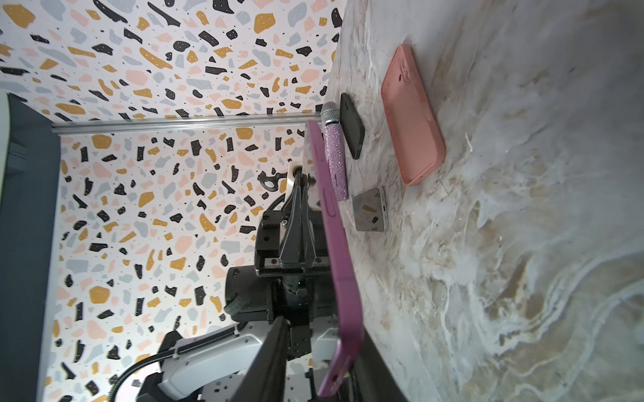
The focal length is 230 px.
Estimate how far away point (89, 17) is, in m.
0.493
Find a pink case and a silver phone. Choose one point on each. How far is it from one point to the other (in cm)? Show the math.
Pink case: pixel (411, 118), depth ~ 26.6 cm
Silver phone: pixel (369, 208), depth ~ 42.1 cm
Gap across the image ~ 10.7 cm
Depth gap = 42.1 - 26.6 = 15.5 cm
Distance = sqrt(gap across the image**2 + depth gap**2) = sqrt(10.7**2 + 15.5**2) = 18.8 cm
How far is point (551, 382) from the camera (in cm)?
14.2
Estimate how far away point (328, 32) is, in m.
0.583
